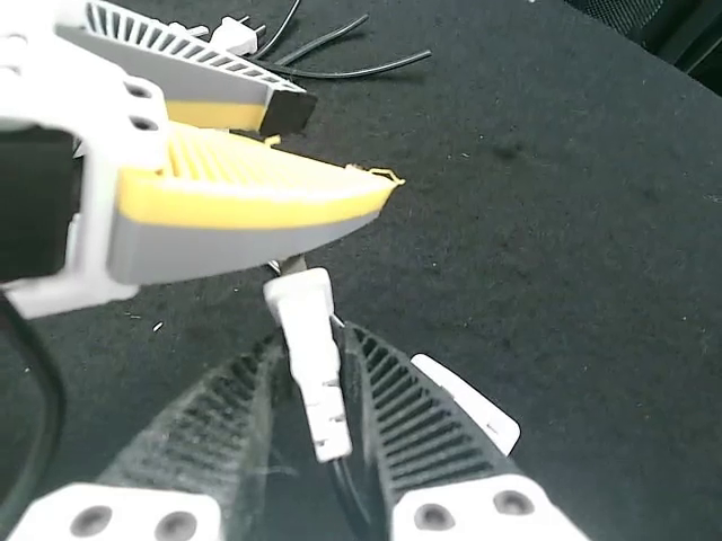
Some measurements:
extra depth of pixel (298,348) over pixel (45,274)	1.3 in
straight-line distance pixel (486,71) to the white plug at (314,378)	11.4 in
the white plug at (314,378) z-depth	4.4 in
distance from camera to pixel (348,255)	9.7 in
closer to camera (pixel (318,475) vs pixel (486,71))	Pixel (318,475)
